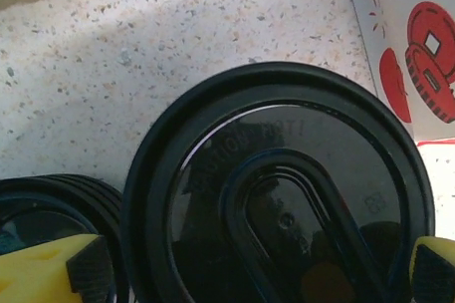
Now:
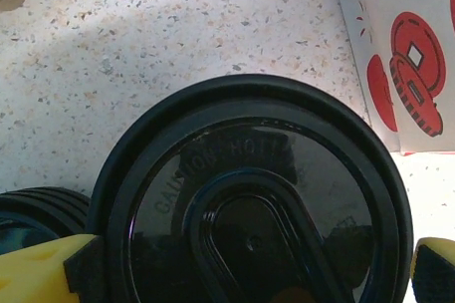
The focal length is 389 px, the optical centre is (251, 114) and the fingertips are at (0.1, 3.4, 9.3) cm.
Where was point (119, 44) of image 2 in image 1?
[138, 37]
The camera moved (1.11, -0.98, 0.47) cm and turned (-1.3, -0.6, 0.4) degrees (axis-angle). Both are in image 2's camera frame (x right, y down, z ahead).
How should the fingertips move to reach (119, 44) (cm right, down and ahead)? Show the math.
In image 1: (138, 37)
Lens distortion: small
Corrected for the turn = (138, 37) rotated by (1.3, 0.6, -0.4) degrees = (141, 29)
Disparity in x = 141 - 119 = 22 px
Pixels from centre = 141 - 251 = -110 px
Depth = (focal length * move right - pixels from centre * move ahead) / disparity = (389 * 1.11 - (-110) * 0.47) / 22 = (431.79 - (-51.7)) / 22 = 483.49 / 22 = 22.0 cm
Right of the camera = (x - centre x) * depth / focal length = (119 - 251) * 22.0 / 389 = -7.5 cm
Down from the camera = (y - centre y) * depth / focal length = (44 - 114) * 22.0 / 389 = -4.0 cm
Offset = (right, down, depth) - fingertips = (-7.5, -4.0, 22.0) - (0.1, 3.4, 9.3) = (-7.6, -7.4, 12.7) cm
Would the fingertips close on that exact spot? no
